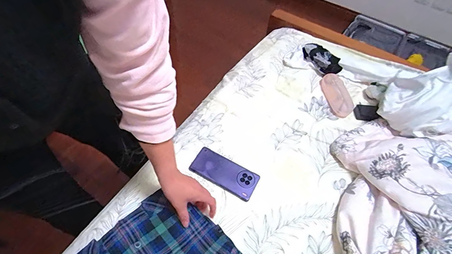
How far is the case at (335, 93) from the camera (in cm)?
80.8
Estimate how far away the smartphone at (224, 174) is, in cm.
63.8
